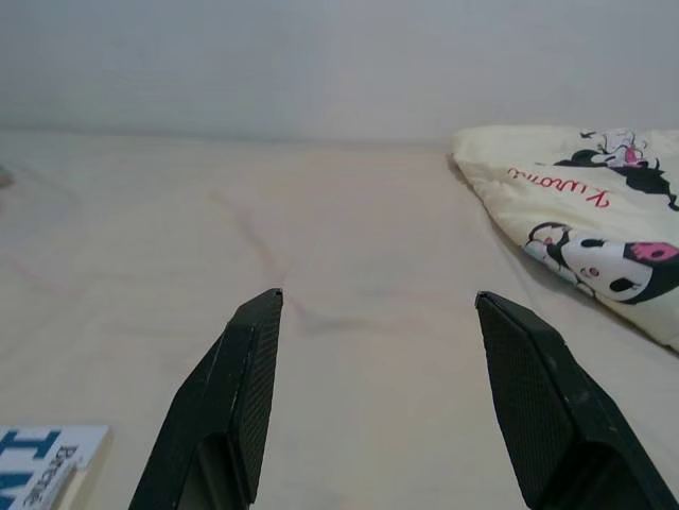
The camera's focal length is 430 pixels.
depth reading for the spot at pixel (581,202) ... 57.9 cm
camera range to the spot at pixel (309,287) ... 49.0 cm
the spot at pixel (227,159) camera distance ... 79.9 cm
